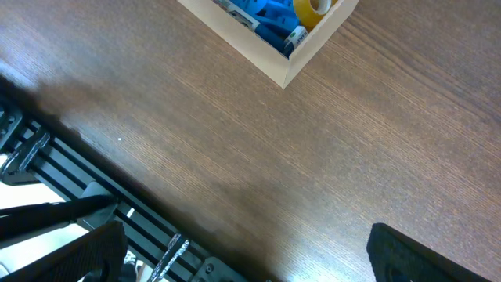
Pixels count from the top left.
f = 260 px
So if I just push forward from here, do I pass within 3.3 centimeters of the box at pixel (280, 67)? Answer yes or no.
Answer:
No
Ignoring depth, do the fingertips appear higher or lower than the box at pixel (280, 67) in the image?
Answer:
Lower
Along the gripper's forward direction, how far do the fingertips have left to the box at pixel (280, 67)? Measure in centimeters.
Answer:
19.7
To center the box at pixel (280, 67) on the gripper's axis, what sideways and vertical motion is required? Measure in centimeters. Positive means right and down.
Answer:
[3.2, -3.0]
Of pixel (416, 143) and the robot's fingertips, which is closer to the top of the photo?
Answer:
Pixel (416, 143)
